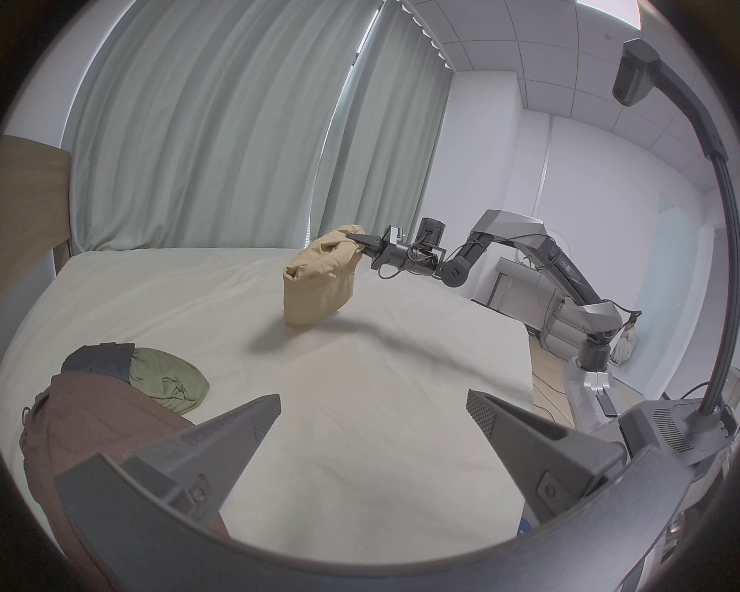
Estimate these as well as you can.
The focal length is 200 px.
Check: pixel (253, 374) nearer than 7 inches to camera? No.
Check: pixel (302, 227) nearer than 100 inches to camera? Yes.
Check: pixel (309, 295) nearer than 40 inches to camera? Yes.
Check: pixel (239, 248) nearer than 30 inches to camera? No.
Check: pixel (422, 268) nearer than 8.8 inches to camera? No.
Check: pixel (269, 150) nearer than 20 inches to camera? No.
